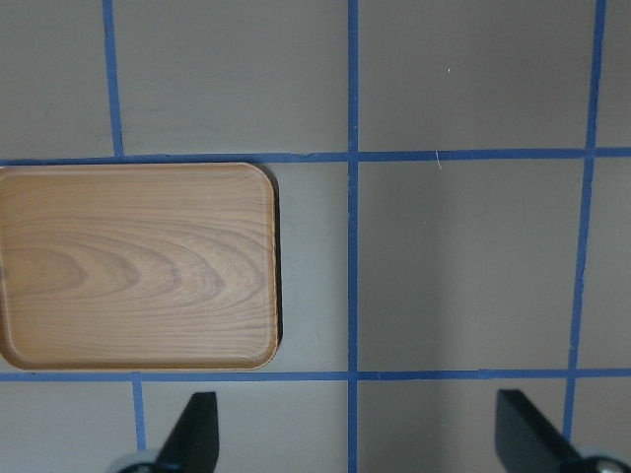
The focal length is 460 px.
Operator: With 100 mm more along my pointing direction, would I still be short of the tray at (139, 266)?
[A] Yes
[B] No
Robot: [A]
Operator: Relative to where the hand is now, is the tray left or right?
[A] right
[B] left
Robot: [B]
